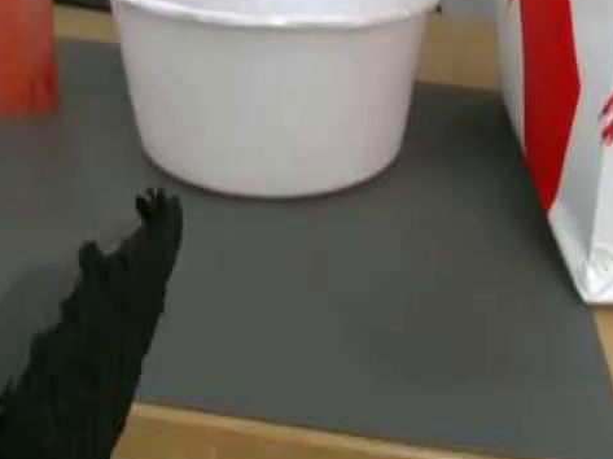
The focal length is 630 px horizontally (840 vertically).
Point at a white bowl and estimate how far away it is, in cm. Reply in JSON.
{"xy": [271, 52], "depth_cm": 34.7}
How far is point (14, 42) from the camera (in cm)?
44.7
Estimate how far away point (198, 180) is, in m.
0.39
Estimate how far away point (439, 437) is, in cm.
26.0
